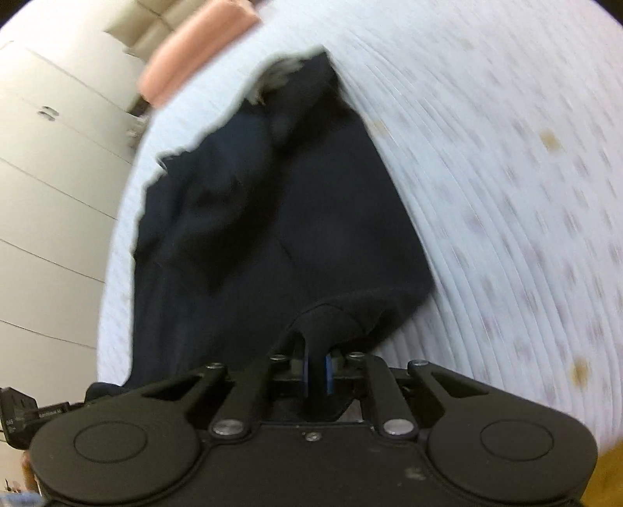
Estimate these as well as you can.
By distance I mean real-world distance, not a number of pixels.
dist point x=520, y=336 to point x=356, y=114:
32.3 cm
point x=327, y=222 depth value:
30.6 cm
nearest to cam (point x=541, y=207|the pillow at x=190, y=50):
point x=541, y=207
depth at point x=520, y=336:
18.1 cm
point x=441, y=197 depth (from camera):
25.1 cm
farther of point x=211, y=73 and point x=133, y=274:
point x=211, y=73
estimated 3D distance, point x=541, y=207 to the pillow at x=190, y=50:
128.3 cm
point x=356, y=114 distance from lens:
34.3 cm
